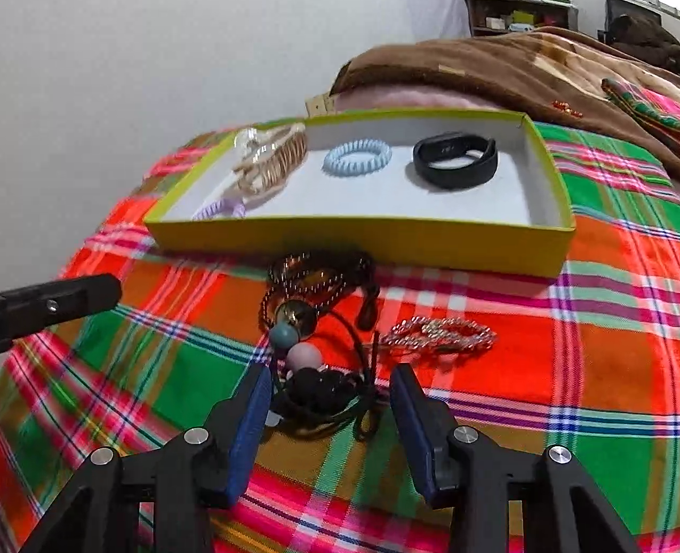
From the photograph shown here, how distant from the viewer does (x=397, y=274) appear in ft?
0.561

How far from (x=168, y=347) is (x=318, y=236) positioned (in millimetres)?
107

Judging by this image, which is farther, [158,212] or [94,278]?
[158,212]

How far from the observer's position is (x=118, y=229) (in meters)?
0.287

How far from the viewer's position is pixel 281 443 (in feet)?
0.397

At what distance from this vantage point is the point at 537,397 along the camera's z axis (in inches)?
4.27

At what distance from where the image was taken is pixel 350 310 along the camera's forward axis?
161 mm

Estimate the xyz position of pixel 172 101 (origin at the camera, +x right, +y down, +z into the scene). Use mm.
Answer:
(-484, -522, 774)

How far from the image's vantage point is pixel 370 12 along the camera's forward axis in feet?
3.593

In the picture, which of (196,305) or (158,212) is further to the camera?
(158,212)

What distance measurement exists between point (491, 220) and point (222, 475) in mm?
185

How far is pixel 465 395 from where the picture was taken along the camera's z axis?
0.388ft

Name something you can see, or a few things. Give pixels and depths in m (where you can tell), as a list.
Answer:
- pink crystal bracelet (437, 335)
- yellow-green box (357, 236): 0.165 m

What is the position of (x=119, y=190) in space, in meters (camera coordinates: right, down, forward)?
(-0.635, -0.258, 0.772)

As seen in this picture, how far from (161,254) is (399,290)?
7.37 inches

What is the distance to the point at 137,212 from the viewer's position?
30.2cm

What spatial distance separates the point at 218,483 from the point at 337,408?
2.48 inches
